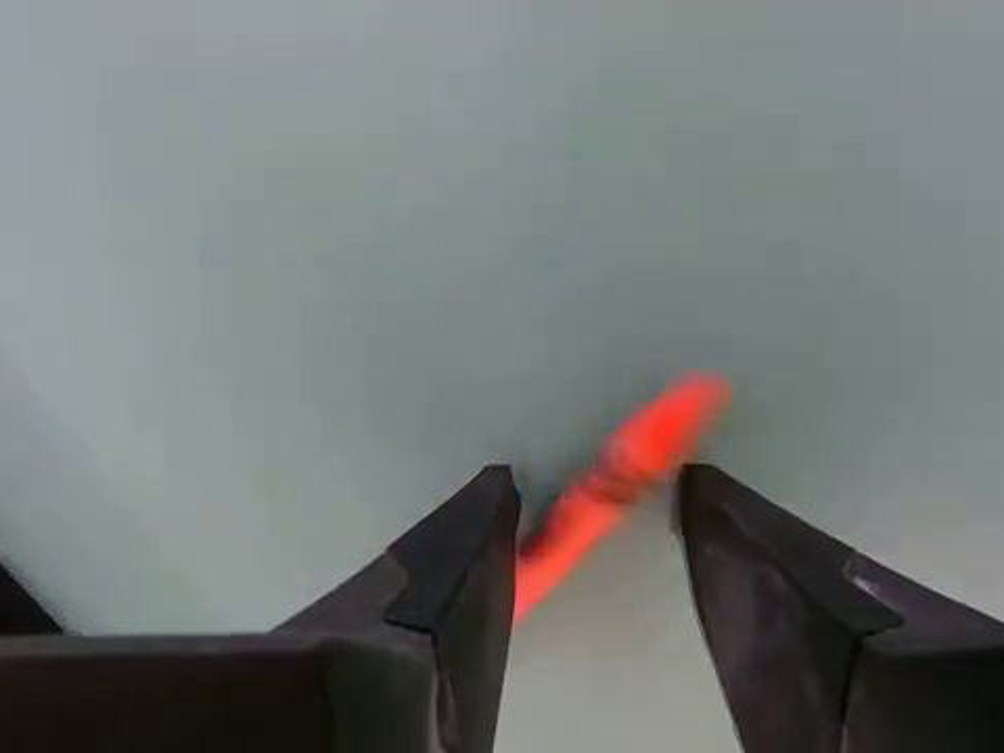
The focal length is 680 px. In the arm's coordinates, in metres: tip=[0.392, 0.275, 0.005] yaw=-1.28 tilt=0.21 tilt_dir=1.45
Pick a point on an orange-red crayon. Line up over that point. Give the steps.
Orange-red crayon: at (620, 480)
Where the gripper would land: (600, 501)
Error right in the image ≈ 0.004 m
Error up in the image ≈ 0.006 m
Image right, in the arm's axes = (cos(yaw), sin(yaw)) = (cos(-1.28), sin(-1.28)) = (0.287, -0.958)
Image up, in the arm's axes = (-sin(yaw), cos(yaw)) = (0.958, 0.287)
Move = error right × image right + error up × image up = 0.004 × (0.287, -0.958) + 0.006 × (0.958, 0.287) = (0.007, -0.002) m
New position = tip + move = (0.392, 0.275) + (0.007, -0.002) = (0.399, 0.273) m
Length of the move = √(0.007² + (-0.002)²) = 0.007 m
Lined up already (within 0.02 m)? 0.007 < 0.02, so yes
